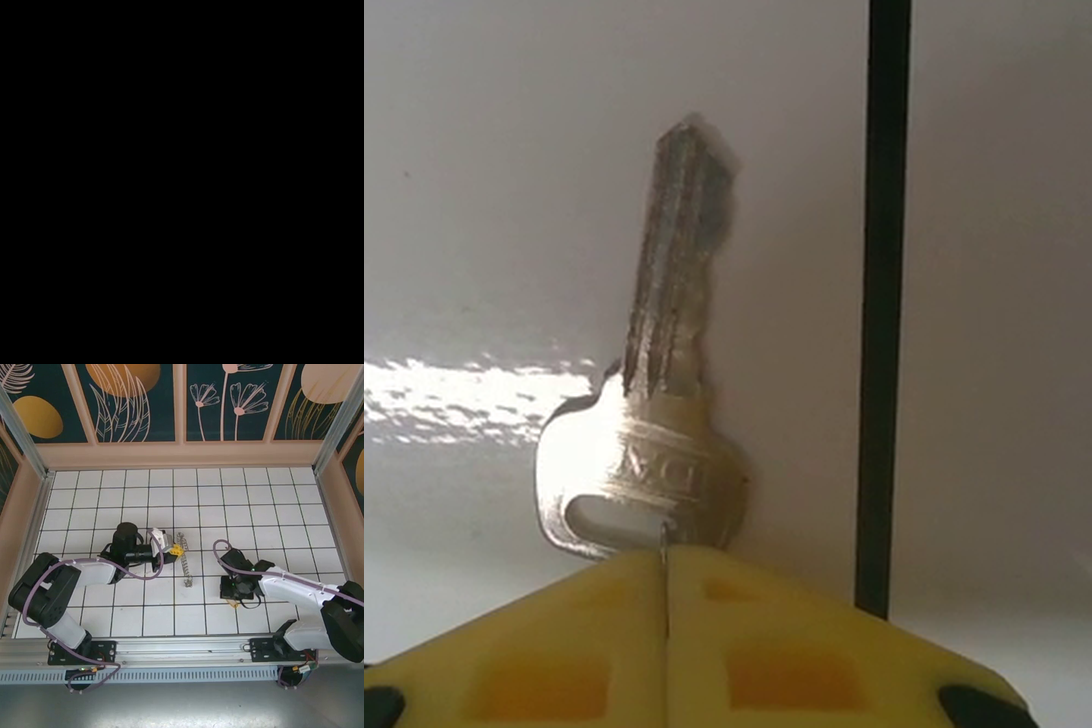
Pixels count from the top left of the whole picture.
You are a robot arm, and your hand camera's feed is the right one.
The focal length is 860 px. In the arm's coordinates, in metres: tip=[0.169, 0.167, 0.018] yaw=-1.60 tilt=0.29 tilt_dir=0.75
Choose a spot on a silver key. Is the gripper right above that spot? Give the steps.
Silver key: pixel (663, 367)
Going straight down, the gripper lands at: (681, 548)
Gap right in the picture ≈ -0.001 m
Gap up in the picture ≈ 0.023 m
Picture right, in the arm's axes = (cos(yaw), sin(yaw)) = (cos(-1.60), sin(-1.60)) = (-0.029, -1.000)
Picture up, in the arm's axes = (-sin(yaw), cos(yaw)) = (1.000, -0.029)
Move = gap right × picture right + gap up × picture up = -0.001 × (-0.029, -1.000) + 0.023 × (1.000, -0.029) = (0.023, 0.000) m
Target = tip + move = (0.169, 0.167) + (0.023, 0.000) = (0.192, 0.167) m
Length of the move = √(0.023² + 0.000²) = 0.023 m
Lined up (within 0.02 m)? 0.023 ≥ 0.02, so no
